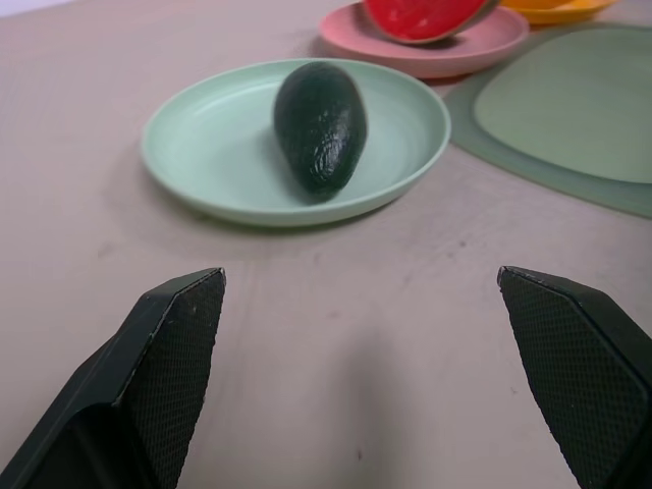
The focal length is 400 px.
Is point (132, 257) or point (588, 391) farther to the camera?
point (132, 257)

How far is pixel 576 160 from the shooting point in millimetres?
238

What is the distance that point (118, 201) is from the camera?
0.759 feet

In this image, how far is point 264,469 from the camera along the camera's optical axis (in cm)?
12.8

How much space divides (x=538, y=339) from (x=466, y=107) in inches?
9.58

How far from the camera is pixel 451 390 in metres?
0.145

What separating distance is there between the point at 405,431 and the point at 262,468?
4.9cm

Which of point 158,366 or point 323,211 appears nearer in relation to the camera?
point 158,366

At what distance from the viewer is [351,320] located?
0.558 feet

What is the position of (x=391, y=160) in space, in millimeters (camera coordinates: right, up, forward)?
(39, 52, 243)

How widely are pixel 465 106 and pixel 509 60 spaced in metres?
0.091

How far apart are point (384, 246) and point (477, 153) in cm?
10.2

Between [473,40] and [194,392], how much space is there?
1.301ft

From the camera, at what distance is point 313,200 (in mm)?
222

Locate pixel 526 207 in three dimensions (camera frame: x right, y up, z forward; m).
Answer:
(0.108, 0.021, 0.217)

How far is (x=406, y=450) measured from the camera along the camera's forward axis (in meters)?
0.131

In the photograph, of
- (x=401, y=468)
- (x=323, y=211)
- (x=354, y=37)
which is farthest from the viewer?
(x=354, y=37)

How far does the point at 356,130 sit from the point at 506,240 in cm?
9.7

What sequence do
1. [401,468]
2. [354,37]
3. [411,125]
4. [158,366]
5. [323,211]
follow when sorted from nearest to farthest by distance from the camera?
1. [158,366]
2. [401,468]
3. [323,211]
4. [411,125]
5. [354,37]

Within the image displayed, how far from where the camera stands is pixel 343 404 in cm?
14.4

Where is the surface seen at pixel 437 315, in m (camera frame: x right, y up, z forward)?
(0.047, -0.029, 0.170)

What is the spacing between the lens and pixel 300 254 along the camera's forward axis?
0.198m

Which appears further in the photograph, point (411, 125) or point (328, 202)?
point (411, 125)
